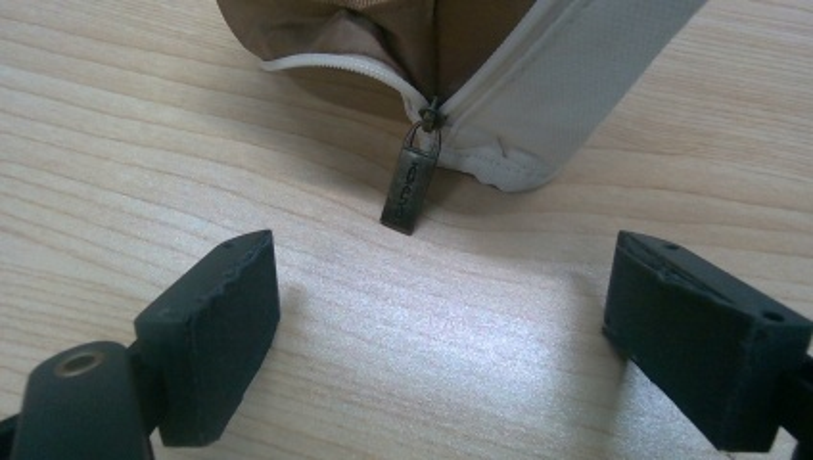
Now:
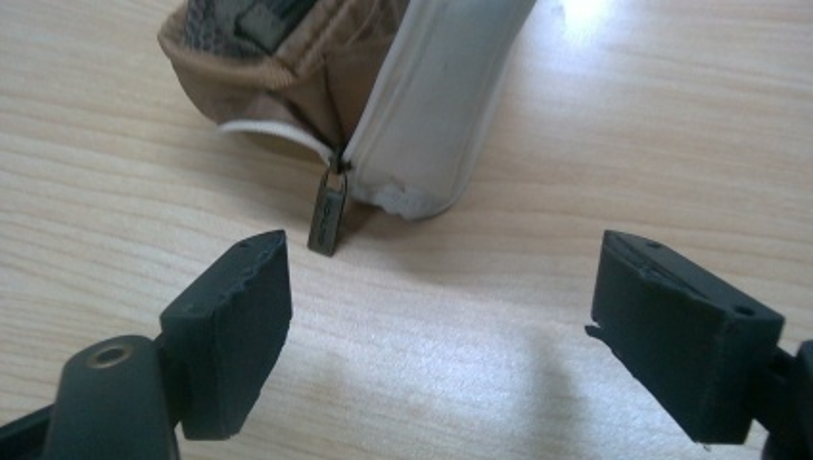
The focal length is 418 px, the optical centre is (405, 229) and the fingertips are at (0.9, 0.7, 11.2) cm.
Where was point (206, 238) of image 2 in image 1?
[250, 204]
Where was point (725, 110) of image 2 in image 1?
out of view
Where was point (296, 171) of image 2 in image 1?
[357, 124]
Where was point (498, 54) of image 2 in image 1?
out of view
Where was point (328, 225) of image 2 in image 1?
[411, 195]
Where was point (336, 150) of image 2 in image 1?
[432, 99]
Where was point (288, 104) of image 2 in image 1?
[377, 32]
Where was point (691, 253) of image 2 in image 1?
out of view
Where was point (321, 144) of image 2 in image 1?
[413, 90]
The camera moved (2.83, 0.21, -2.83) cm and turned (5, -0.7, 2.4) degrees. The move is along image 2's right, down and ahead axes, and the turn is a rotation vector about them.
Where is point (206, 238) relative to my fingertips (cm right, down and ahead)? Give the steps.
Same point in image 1: (250, 204)
Lens distortion: small
With the camera's turn undone = (250, 204) rotated by (-5, 0.7, -2.4) degrees = (256, 247)
Disparity in x = 256 - 206 = 50 px
Pixels from centre = 256 - 405 = -149 px
Depth = (focal length · move right - pixels from centre · move ahead) / disparity = (418 · 2.83 - (-149) · (-2.83)) / 50 = (1182.94 - 421.67) / 50 = 761.27 / 50 = 15.2 cm
Right of the camera = (x - centre x) · depth / focal length = (206 - 405) · 15.2 / 418 = -7.2 cm
Down from the camera = (y - centre y) · depth / focal length = (238 - 229) · 15.2 / 418 = 0.3 cm
Offset = (right, down, depth) - fingertips = (-7.2, 0.3, 15.2) - (0.9, 0.7, 11.2) = (-8.1, -0.4, 4.0) cm
If I closed now, would that point be between the fingertips? no
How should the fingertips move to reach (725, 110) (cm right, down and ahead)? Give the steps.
Same point in image 1: out of view, so can't triangulate
Estimated depth ≈ 17.3 cm
Right of the camera ≈ 13.4 cm
Down from the camera ≈ -5.0 cm
Offset = (right, down, depth) - fingertips = (13.4, -5.0, 17.3) - (0.9, 0.7, 11.2) = (12.5, -5.7, 6.1) cm
If I closed now, would that point be between the fingertips? no
